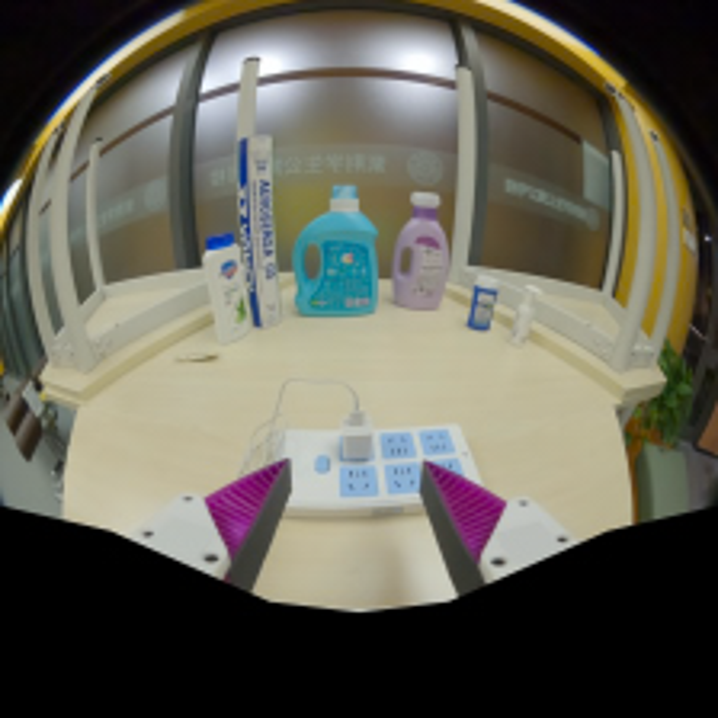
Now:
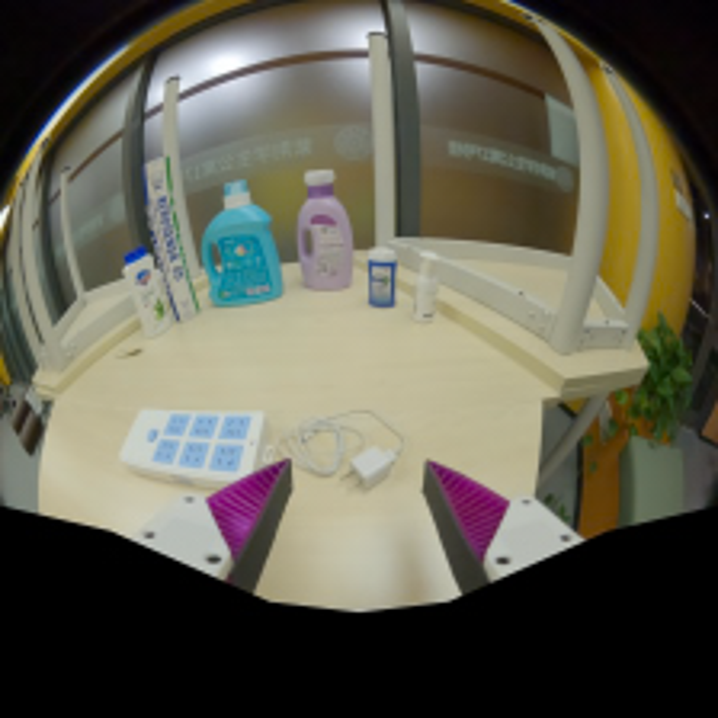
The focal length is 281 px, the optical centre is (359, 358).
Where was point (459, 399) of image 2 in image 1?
[571, 406]
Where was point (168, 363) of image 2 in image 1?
[271, 374]
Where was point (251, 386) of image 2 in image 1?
[403, 400]
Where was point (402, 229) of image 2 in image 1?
[471, 258]
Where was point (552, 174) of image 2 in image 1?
[584, 215]
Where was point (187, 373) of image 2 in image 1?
[309, 386]
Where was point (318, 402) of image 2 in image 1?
[479, 413]
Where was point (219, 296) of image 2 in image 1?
[310, 304]
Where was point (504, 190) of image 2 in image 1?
[546, 228]
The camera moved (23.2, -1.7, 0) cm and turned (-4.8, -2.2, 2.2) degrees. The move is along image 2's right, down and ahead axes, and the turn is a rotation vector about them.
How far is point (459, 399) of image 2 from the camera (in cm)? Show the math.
In image 1: (571, 406)
Lens distortion: too large to triangulate
Estimated depth ≈ 34.9 cm
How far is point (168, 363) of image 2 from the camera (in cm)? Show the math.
In image 1: (271, 374)
Lens distortion: too large to triangulate
Estimated depth ≈ 43.1 cm
